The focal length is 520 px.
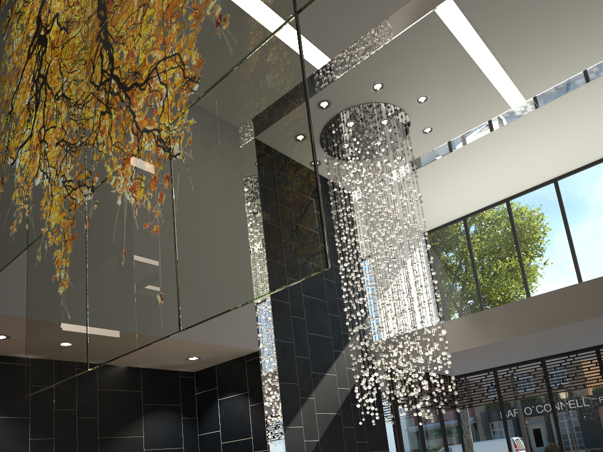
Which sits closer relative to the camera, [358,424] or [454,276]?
[358,424]

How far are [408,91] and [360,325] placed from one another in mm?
3139

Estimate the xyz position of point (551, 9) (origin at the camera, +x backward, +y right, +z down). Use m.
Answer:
(-6.40, 2.75, -2.30)

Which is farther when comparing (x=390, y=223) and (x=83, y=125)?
(x=390, y=223)

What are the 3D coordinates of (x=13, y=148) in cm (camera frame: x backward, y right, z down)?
(-226, -119, -31)

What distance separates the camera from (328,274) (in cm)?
792

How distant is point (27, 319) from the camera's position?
1816mm

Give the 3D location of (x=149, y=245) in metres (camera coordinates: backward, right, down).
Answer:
(-1.37, -0.40, 0.05)

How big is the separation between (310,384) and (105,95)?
18.0 feet

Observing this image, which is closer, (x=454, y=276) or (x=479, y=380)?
(x=479, y=380)

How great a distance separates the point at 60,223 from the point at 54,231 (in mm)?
47

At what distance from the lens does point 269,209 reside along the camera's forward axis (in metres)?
1.09

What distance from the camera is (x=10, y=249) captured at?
206 centimetres

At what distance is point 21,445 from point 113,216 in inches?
182

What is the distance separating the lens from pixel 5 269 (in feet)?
14.1

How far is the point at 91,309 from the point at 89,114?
664 millimetres

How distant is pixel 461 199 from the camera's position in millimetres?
10062

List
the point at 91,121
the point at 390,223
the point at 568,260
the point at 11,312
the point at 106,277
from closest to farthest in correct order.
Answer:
the point at 106,277
the point at 91,121
the point at 11,312
the point at 390,223
the point at 568,260

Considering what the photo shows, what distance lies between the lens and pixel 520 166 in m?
9.26

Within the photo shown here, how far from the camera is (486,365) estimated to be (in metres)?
8.90

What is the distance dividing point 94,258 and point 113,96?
0.50 metres

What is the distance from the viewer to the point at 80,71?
76.1 inches

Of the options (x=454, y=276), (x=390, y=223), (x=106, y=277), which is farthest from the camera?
(x=454, y=276)
